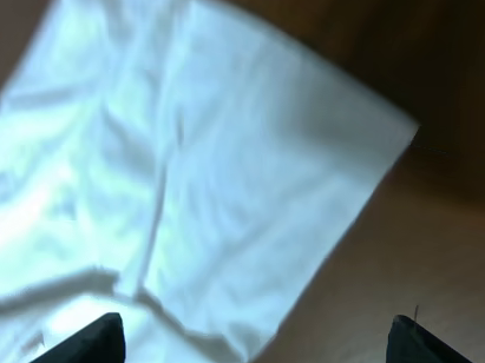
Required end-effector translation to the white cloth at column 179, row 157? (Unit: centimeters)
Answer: 4.4 left / 0.5 up / 13.8 forward
